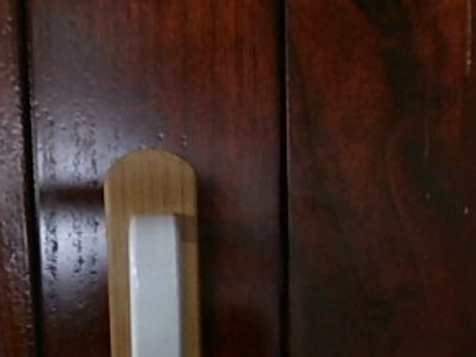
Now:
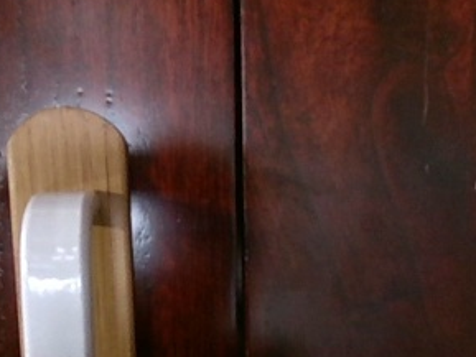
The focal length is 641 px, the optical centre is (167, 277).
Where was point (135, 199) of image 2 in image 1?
[203, 220]
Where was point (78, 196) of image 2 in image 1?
[168, 217]
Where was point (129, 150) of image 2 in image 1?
[199, 182]
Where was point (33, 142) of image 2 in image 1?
[125, 175]
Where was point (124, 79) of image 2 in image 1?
[195, 127]
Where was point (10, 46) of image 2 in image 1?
[107, 101]
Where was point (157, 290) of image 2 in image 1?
[218, 291]
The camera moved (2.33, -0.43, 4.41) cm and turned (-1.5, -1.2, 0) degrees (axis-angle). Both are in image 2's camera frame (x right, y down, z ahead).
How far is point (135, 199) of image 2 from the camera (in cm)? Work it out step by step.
In image 1: (203, 220)
Lens distortion: small
Without the rotation = (203, 220) rotated by (1.5, 1.2, 0) degrees = (217, 203)
Disparity in x = 217 - 135 = 82 px
Pixels from centre = 217 - 167 = 50 px
Depth = (focal length × move right - pixels from centre × move ahead) / disparity = (641 × 2.33 - 50 × 4.41) / 82 = (1493.53 - 220.5) / 82 = 1273.03 / 82 = 15.5 cm
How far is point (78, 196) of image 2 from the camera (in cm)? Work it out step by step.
In image 1: (168, 217)
Lens distortion: small
Without the rotation = (168, 217) rotated by (1.5, 1.2, 0) degrees = (181, 200)
Disparity in x = 181 - 78 = 103 px
Pixels from centre = 181 - 167 = 14 px
Depth = (focal length × move right - pixels from centre × move ahead) / disparity = (641 × 2.33 - 14 × 4.41) / 103 = (1493.53 - 61.74) / 103 = 1431.79 / 103 = 13.9 cm
